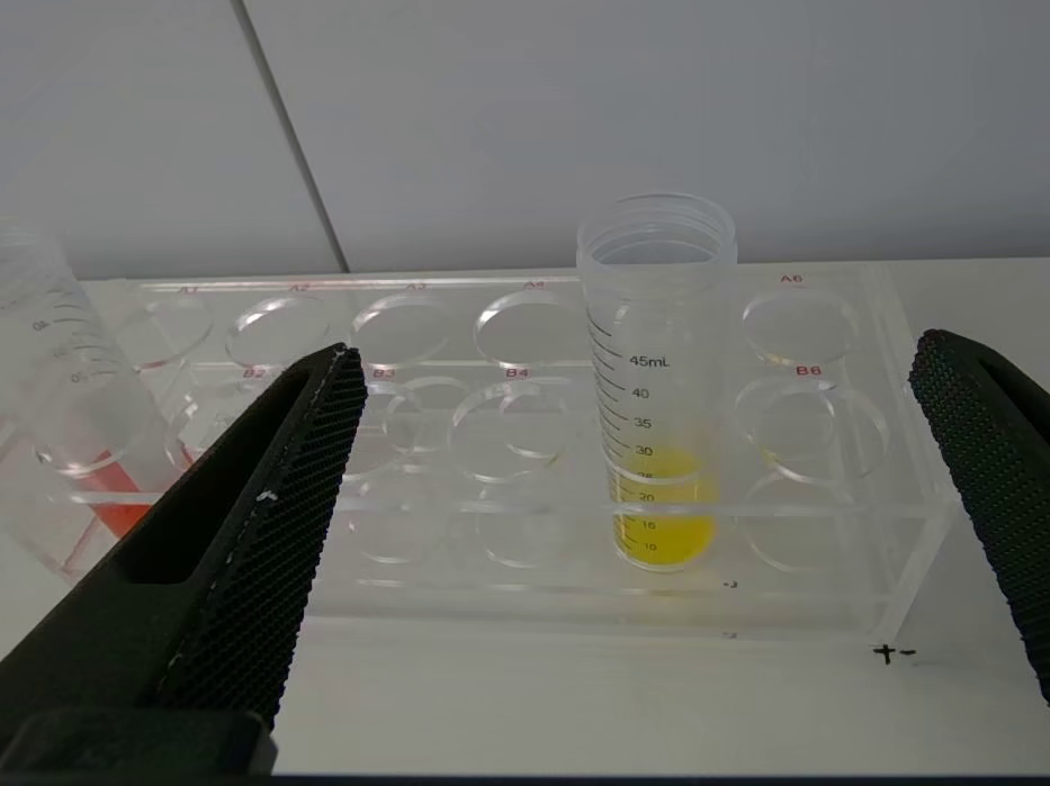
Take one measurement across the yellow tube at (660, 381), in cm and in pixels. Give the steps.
True span ≈ 2.6 cm
Opposite edges: (595, 381), (721, 381)
Span in the image = 721 − 595 = 126 px
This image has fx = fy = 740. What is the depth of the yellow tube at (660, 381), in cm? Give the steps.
Distance = focal length × true span ÷ span in the image = 740 × 2.6 ÷ 126 = 15.3 cm
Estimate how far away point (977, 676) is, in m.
0.20
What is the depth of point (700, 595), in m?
0.21
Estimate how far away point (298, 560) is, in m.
0.10
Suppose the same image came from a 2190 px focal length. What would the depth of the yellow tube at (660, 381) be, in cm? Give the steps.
Distance = focal length × true span ÷ span in the image = 2190 × 2.6 ÷ 126 = 45.2 cm
